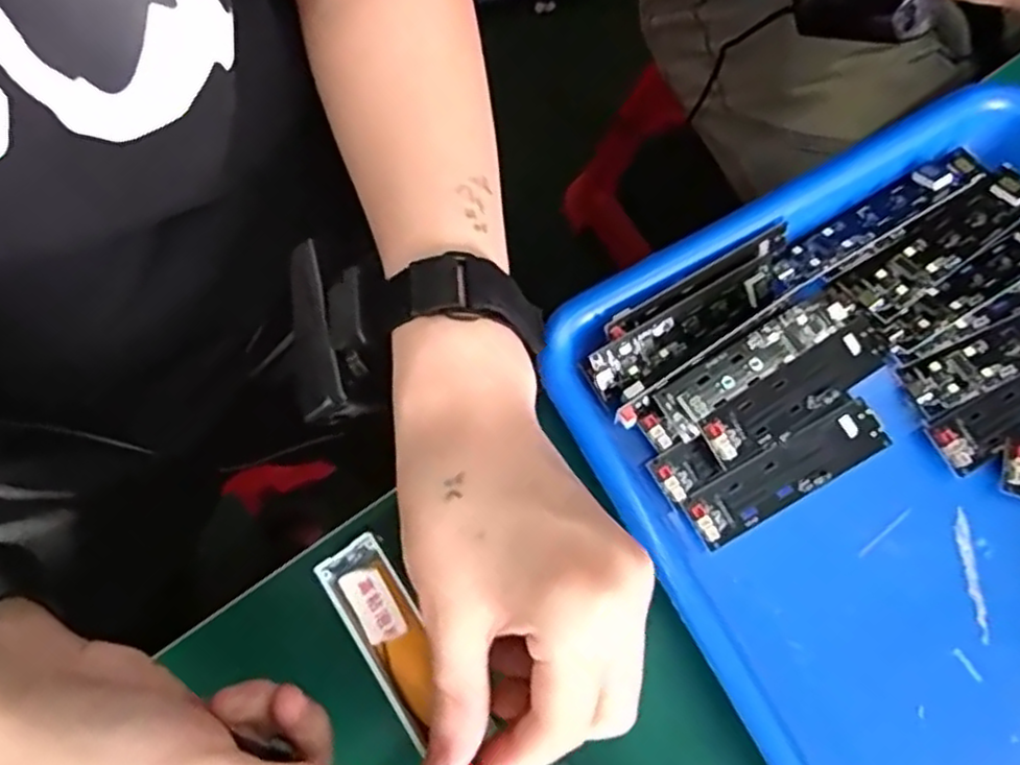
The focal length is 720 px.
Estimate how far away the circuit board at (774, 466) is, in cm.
29.6
